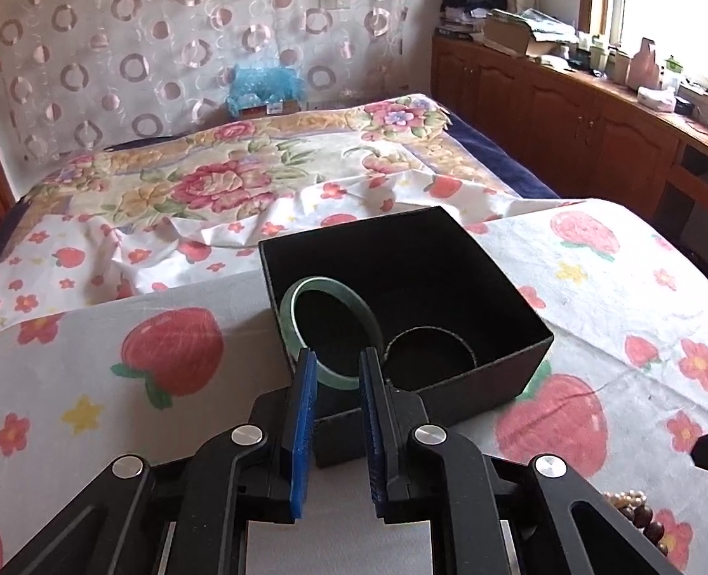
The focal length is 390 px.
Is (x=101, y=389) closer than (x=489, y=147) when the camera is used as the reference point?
Yes

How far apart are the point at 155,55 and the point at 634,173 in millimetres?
2095

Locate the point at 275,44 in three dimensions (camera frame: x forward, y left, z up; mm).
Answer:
(1659, 389, 1218)

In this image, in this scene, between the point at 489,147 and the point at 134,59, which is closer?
the point at 489,147

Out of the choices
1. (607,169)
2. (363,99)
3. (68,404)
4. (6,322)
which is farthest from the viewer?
(363,99)

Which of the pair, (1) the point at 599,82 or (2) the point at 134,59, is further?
(2) the point at 134,59

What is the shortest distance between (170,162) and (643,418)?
49.18 inches

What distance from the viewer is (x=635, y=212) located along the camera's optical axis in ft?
3.665

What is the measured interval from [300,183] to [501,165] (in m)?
0.580

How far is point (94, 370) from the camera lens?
0.733ft

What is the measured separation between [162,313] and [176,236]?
574mm

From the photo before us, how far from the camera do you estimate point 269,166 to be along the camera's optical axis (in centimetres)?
103.2

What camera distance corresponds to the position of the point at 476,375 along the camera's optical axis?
6.57 inches

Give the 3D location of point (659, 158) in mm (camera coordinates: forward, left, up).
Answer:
(943, -1016, 402)

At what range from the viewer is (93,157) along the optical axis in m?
1.054

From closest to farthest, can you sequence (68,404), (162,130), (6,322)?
1. (68,404)
2. (6,322)
3. (162,130)

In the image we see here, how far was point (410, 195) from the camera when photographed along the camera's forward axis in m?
0.808

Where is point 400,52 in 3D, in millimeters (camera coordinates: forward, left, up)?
(1856, -270, 1279)

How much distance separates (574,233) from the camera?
1.113ft

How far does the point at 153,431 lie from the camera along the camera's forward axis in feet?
0.643

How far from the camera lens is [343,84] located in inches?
73.96

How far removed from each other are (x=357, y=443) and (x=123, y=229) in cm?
86.3

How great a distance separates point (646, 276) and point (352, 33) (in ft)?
6.353
